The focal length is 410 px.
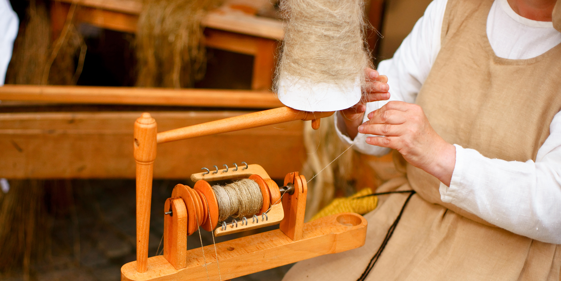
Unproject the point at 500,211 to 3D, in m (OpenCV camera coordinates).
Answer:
(0.46, 0.15, 0.86)

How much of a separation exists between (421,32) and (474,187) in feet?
1.67

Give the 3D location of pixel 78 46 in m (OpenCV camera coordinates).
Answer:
(-1.10, -0.51, 2.22)

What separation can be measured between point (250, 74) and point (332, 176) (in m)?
0.96

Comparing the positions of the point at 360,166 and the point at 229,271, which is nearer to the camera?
the point at 229,271

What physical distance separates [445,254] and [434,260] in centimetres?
3

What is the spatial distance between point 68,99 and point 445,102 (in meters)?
1.32

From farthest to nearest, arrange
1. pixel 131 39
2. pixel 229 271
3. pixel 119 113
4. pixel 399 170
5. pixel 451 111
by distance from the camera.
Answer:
pixel 131 39 → pixel 119 113 → pixel 399 170 → pixel 451 111 → pixel 229 271

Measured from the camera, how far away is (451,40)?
1.09 m

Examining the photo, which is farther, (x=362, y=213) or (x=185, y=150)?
(x=185, y=150)

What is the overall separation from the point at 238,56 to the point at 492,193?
1977mm

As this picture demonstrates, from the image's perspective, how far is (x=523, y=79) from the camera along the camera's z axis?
3.14 feet

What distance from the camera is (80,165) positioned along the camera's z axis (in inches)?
65.8

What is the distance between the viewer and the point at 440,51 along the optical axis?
1.10 metres

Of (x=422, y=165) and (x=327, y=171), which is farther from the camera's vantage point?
(x=327, y=171)

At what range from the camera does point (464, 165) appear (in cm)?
85

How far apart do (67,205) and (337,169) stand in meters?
1.62

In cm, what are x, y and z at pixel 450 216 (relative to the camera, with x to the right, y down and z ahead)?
(43, 19, 104)

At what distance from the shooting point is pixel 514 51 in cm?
100

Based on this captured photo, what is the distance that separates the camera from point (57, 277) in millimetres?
1895

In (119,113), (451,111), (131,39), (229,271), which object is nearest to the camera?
(229,271)

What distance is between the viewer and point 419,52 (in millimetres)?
1168

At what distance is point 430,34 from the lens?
1.14 meters
